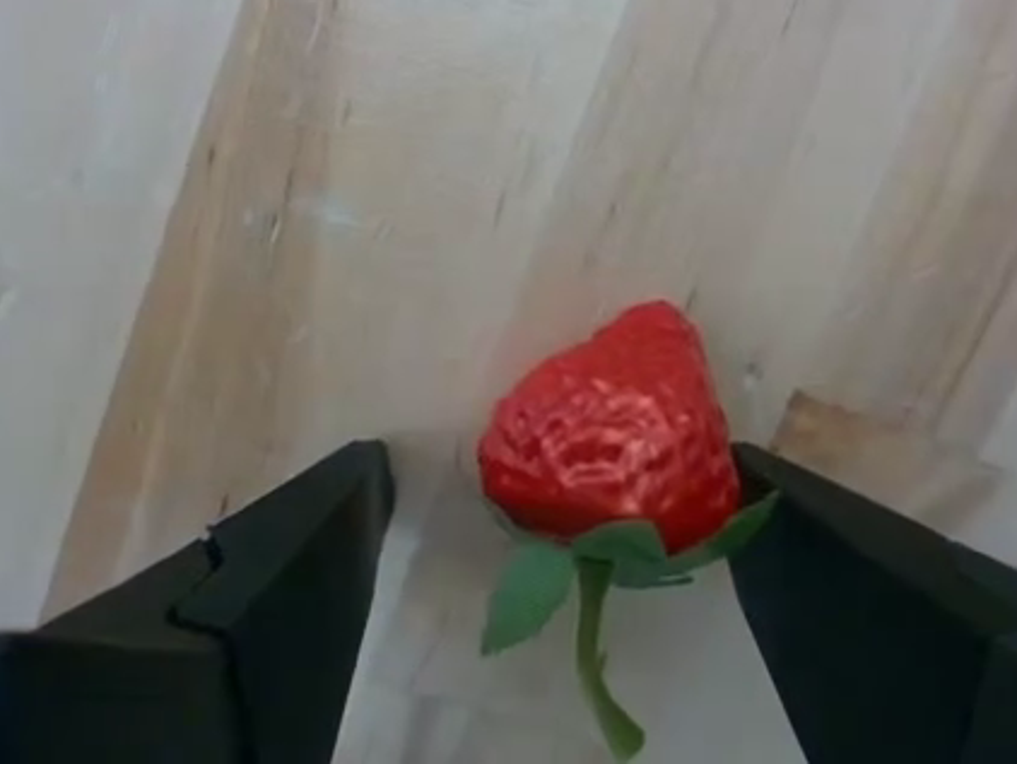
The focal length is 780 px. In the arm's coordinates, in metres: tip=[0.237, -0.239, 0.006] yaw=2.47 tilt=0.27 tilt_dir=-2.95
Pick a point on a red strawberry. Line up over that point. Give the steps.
Red strawberry: pixel (615, 432)
Going straight down, the gripper lands at: (551, 476)
Error right in the picture ≈ 0.003 m
Error up in the picture ≈ 0.010 m
Picture right, in the arm's axes = (cos(yaw), sin(yaw)) = (cos(2.47), sin(2.47)) = (-0.783, 0.622)
Picture up, in the arm's axes = (-sin(yaw), cos(yaw)) = (-0.622, -0.783)
Move = error right * picture right + error up * picture up = 0.003 * (-0.783, 0.622) + 0.010 * (-0.622, -0.783) = (-0.009, -0.006) m
Goal = tip + move = (0.237, -0.239) + (-0.009, -0.006) = (0.228, -0.245) m
Distance to move = sqrt((-0.009)^2 + (-0.006)^2) = 0.011 m
Already lined up (within 0.02 m)? 0.011 < 0.02, so yes
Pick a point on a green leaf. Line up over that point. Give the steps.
Green leaf: pixel (724, 543)
Going straight down, the gripper lands at: (551, 476)
Error right in the picture ≈ 0.016 m
Error up in the picture ≈ -0.003 m
Picture right, in the arm's axes = (cos(yaw), sin(yaw)) = (cos(2.47), sin(2.47)) = (-0.783, 0.622)
Picture up, in the arm's axes = (-sin(yaw), cos(yaw)) = (-0.622, -0.783)
Move = error right * picture right + error up * picture up = 0.016 * (-0.783, 0.622) + (-0.003) * (-0.622, -0.783) = (-0.011, 0.012) m
Goal = tip + move = (0.237, -0.239) + (-0.011, 0.012) = (0.226, -0.227) m
Distance to move = sqrt((-0.011)^2 + 0.012^2) = 0.016 m
Already lined up (within 0.02 m)? 0.016 < 0.02, so yes
